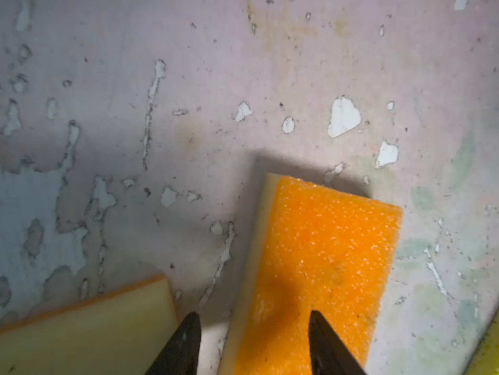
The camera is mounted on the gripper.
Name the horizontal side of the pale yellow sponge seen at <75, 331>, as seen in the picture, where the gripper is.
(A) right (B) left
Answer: A
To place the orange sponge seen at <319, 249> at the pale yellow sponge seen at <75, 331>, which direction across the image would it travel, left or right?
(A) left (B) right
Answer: A
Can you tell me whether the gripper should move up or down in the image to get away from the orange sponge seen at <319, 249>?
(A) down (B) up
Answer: A
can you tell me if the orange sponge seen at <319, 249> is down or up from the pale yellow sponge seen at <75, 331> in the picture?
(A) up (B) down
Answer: A
